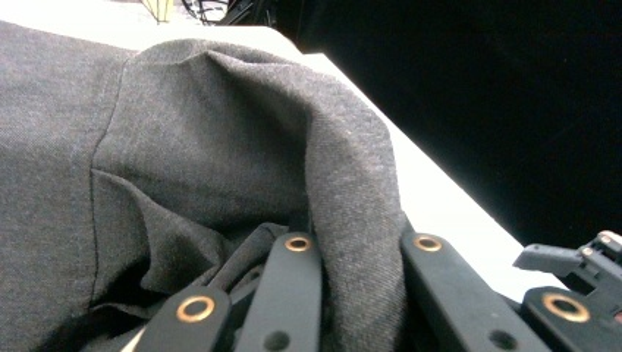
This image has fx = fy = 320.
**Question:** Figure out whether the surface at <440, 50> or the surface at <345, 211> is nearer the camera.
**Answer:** surface at <345, 211>

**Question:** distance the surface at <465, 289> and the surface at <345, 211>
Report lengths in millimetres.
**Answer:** 29

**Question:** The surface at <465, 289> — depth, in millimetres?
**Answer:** 59

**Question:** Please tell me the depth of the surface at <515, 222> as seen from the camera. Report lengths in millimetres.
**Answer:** 1048

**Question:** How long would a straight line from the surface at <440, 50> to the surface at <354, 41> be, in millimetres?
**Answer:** 364

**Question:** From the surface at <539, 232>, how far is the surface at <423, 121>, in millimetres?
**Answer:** 524

